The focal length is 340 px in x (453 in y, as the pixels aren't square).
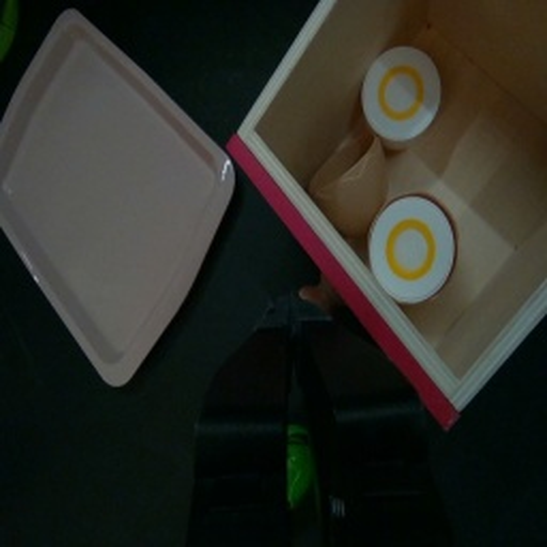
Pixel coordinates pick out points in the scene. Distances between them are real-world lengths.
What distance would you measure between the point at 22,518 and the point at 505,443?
1.003 feet

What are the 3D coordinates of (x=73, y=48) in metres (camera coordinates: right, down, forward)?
(-0.166, -0.139, 0.274)

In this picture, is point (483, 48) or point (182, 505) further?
point (182, 505)

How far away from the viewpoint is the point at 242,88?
225 millimetres

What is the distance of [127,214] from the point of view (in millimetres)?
238

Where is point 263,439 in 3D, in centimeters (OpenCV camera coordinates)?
(-0.2, 2.6, 7.1)

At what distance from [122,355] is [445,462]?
0.196 m

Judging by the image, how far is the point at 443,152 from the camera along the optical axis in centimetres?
17.7

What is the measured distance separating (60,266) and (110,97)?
0.104 metres

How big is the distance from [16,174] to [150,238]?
0.482 ft

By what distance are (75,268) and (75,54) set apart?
13.6 cm

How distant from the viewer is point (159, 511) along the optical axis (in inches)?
8.10

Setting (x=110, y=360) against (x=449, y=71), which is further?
(x=110, y=360)

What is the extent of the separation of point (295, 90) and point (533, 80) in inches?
4.44

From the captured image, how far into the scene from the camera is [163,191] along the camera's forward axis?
23.2cm

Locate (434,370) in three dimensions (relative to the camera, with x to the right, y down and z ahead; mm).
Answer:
(49, 23, 103)

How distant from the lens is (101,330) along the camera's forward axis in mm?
232

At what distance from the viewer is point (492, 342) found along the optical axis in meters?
0.106

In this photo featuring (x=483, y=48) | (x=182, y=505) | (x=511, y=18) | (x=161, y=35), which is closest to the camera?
(x=511, y=18)

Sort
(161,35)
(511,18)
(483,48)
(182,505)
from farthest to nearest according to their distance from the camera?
(161,35)
(182,505)
(483,48)
(511,18)

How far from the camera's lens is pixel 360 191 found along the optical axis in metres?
0.159

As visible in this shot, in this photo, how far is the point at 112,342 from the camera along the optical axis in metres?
0.229

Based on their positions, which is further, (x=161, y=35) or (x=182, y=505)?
(x=161, y=35)
